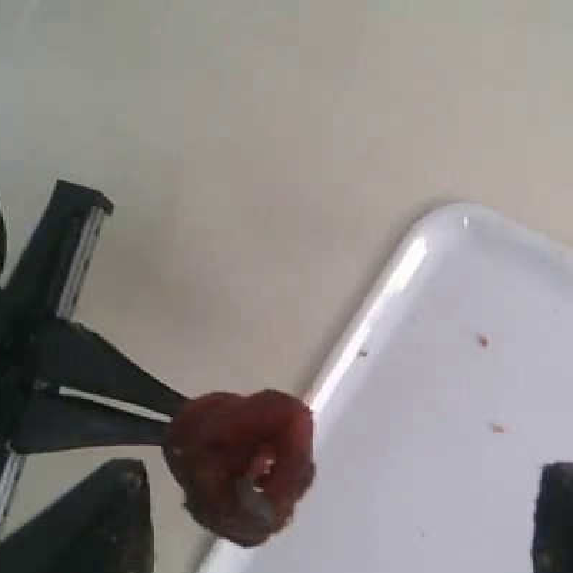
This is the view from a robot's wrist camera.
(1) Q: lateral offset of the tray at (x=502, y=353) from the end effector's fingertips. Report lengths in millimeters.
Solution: right 71 mm
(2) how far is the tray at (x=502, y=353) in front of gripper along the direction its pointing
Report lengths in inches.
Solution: approx. 6.8 in
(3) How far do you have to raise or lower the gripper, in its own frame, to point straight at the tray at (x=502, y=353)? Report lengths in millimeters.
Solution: down 49 mm
